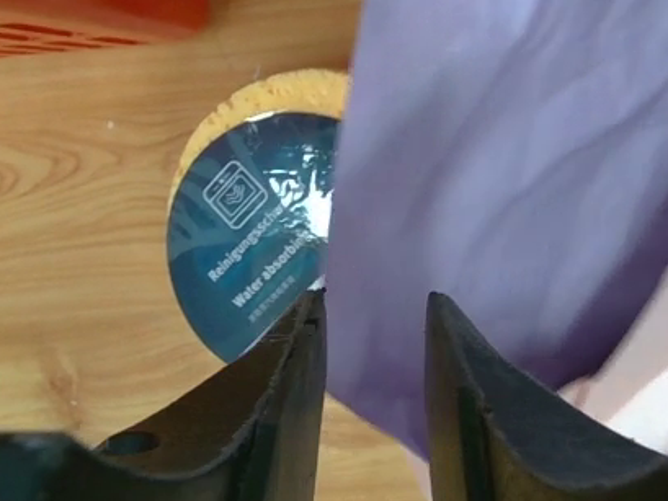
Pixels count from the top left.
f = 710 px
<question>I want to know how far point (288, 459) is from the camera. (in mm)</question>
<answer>Approximately 87 mm.</answer>
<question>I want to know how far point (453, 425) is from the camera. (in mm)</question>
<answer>Approximately 94 mm.</answer>
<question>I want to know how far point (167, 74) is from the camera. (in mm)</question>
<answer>Approximately 281 mm.</answer>
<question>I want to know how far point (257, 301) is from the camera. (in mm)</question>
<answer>Approximately 244 mm.</answer>
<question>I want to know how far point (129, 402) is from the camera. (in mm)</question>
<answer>Approximately 305 mm.</answer>
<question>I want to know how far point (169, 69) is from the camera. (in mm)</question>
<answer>Approximately 281 mm.</answer>
